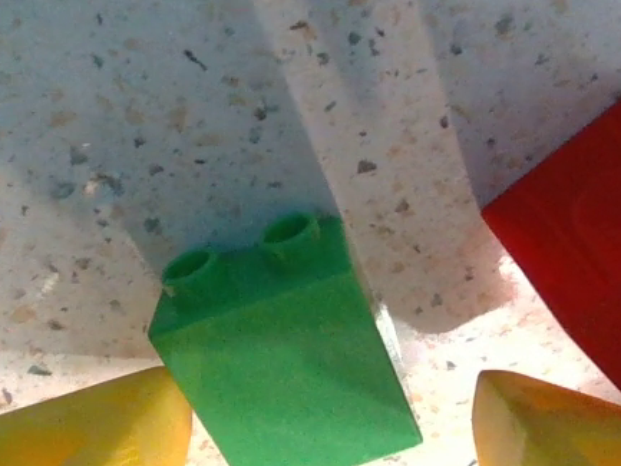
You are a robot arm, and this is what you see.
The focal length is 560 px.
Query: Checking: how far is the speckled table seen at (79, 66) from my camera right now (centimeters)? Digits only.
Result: 7.8
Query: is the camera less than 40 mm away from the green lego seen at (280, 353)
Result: no
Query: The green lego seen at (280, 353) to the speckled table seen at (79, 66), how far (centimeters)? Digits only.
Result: 5.0
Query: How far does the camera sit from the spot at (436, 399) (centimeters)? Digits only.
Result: 11.0
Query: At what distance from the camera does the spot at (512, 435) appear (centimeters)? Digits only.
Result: 7.6
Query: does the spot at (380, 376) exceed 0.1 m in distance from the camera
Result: no
